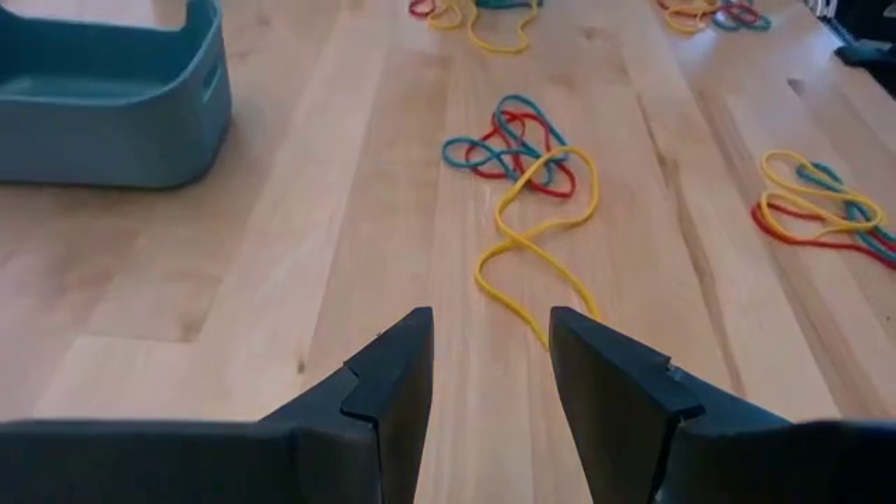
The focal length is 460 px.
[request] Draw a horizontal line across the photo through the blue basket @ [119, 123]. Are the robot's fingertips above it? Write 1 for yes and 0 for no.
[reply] 0
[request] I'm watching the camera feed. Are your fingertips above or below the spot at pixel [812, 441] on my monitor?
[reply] above
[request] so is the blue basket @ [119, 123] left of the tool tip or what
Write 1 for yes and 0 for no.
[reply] 1
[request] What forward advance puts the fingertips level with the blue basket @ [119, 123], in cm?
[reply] 10.1 centimetres
